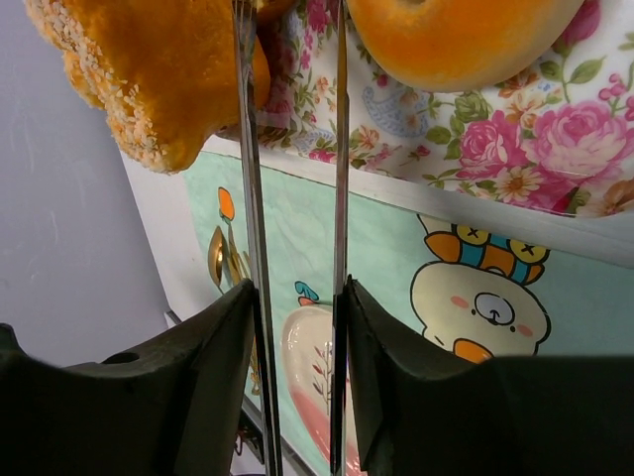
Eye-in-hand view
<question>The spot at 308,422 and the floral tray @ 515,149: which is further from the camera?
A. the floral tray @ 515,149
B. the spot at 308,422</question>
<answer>B</answer>
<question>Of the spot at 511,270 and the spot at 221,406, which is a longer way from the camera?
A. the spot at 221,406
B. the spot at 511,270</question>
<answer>B</answer>
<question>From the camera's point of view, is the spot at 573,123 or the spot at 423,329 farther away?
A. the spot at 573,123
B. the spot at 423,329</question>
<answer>B</answer>
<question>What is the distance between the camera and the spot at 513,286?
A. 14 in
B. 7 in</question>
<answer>B</answer>
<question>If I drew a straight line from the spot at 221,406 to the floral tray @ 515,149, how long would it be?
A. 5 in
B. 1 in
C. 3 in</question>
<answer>A</answer>
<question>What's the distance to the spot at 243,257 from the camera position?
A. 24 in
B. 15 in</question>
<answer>B</answer>
